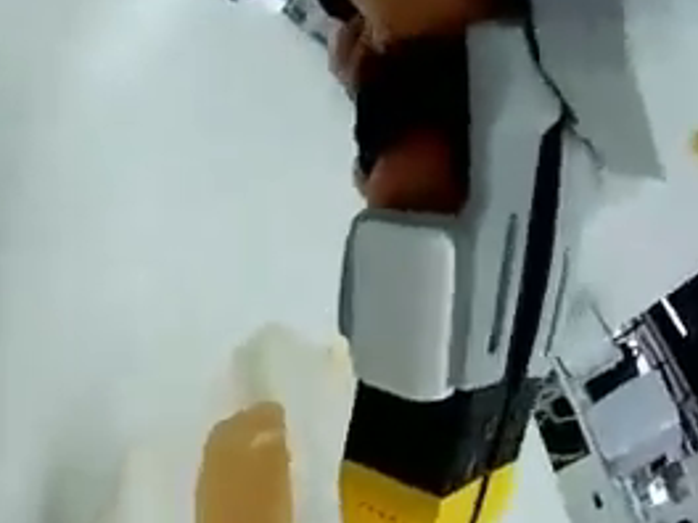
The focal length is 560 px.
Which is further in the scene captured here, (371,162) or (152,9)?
(152,9)

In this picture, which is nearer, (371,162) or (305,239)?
(371,162)

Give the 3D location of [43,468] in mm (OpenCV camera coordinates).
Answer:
(-99, 68, 155)

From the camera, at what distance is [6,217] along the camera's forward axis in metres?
0.208

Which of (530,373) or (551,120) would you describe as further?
(530,373)

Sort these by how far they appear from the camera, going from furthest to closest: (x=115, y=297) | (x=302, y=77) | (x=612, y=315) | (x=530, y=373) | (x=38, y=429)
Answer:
(x=612, y=315)
(x=302, y=77)
(x=115, y=297)
(x=38, y=429)
(x=530, y=373)

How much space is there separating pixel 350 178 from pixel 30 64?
55.8 cm

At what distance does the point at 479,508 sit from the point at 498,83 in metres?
0.095

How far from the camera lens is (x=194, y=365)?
0.258m

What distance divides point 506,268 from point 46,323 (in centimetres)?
17.5

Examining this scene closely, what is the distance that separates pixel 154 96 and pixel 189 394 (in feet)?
0.912

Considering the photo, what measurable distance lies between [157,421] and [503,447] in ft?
0.488

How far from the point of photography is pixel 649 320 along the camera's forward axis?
6.153 metres

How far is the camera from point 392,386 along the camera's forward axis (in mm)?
101

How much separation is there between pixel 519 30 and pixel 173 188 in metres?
0.297

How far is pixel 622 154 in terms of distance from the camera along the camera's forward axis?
114 millimetres

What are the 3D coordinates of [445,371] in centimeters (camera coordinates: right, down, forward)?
(1.8, 1.9, 9.9)

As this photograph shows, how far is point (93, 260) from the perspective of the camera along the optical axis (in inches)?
9.49

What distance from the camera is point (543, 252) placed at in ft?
0.396

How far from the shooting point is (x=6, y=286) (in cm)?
18.7

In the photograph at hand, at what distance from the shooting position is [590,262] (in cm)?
288.4

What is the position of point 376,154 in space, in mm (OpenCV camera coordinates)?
(6, -20, 106)

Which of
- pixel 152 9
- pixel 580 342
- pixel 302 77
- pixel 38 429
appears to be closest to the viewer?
pixel 38 429
